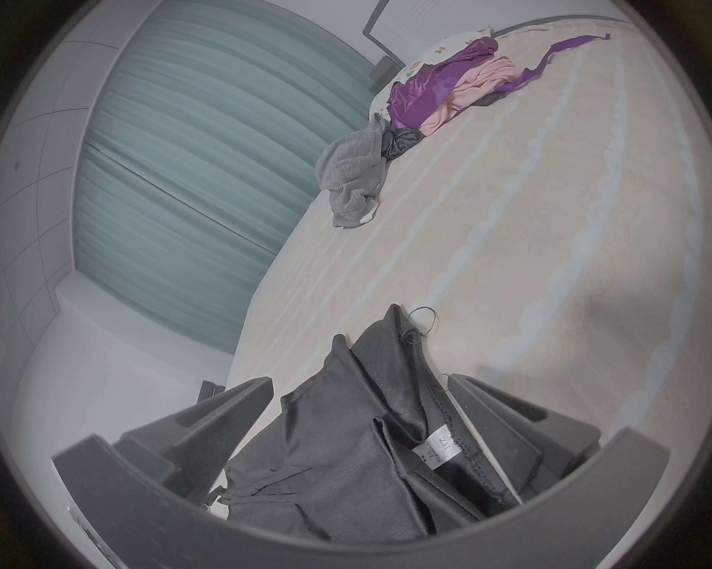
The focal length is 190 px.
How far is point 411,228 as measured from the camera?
0.710 ft

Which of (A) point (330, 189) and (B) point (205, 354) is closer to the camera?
(A) point (330, 189)

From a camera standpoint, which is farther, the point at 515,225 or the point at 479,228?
the point at 479,228

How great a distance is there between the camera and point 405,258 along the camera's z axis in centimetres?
20.1

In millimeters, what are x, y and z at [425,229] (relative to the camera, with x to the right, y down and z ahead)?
(75, -60, 197)

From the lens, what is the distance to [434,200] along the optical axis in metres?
0.204

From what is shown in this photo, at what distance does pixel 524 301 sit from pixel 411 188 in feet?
0.736

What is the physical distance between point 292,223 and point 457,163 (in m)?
1.481

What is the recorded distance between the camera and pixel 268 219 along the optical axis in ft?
4.672

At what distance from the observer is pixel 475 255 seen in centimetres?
13.6

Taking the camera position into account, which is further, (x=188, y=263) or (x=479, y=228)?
(x=188, y=263)

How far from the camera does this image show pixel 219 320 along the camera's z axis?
186.1 cm

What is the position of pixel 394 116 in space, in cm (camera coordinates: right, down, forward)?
(8.1, -34.9, 31.5)

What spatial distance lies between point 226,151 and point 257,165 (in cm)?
26.5

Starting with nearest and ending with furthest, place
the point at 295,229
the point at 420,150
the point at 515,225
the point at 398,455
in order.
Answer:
the point at 398,455, the point at 515,225, the point at 420,150, the point at 295,229

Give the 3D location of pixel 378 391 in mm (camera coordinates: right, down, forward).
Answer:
(17, 80, 134)

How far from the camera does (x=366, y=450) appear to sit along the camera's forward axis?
10.7 cm

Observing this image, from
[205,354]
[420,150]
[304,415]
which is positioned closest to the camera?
[304,415]

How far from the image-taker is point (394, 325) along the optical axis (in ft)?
0.493

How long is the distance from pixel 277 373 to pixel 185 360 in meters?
2.386

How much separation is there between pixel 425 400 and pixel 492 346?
56 millimetres

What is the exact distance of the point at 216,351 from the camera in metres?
2.057

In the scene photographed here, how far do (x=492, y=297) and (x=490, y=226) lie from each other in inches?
2.45
